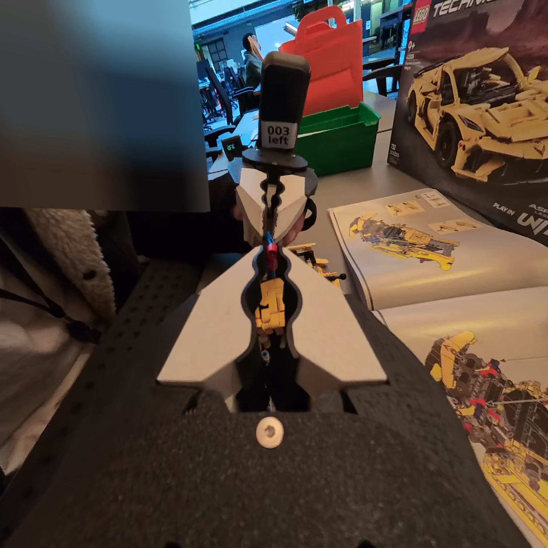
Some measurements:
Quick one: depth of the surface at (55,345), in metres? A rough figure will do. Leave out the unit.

0.27

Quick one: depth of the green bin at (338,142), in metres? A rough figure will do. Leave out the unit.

0.52

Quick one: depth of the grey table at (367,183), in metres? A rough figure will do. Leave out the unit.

0.50

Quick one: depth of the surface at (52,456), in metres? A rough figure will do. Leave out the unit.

0.21

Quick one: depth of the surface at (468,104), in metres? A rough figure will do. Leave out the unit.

0.33

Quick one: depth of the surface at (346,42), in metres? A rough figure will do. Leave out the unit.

0.83

